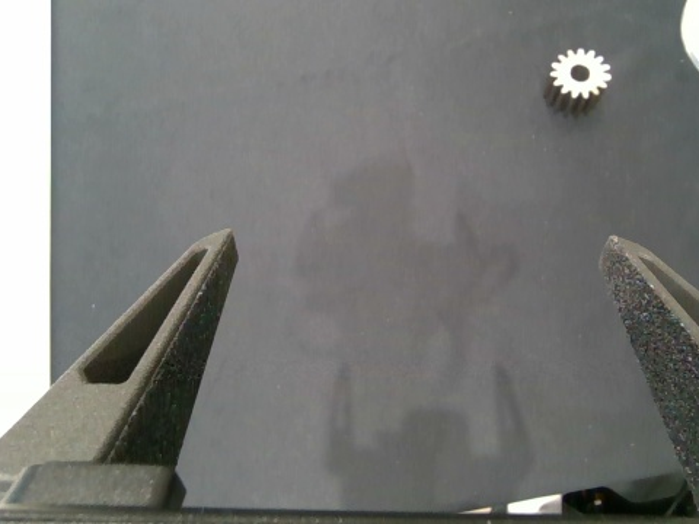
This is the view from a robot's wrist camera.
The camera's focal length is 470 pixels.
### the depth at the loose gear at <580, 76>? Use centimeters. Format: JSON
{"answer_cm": 34.7}

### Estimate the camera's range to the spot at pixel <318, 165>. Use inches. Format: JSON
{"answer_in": 15.1}

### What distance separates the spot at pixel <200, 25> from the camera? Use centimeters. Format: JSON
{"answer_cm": 43.7}

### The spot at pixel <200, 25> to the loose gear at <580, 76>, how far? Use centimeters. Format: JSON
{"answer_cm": 33.2}

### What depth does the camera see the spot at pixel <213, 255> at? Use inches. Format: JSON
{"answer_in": 4.4}

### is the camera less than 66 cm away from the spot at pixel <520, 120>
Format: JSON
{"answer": true}

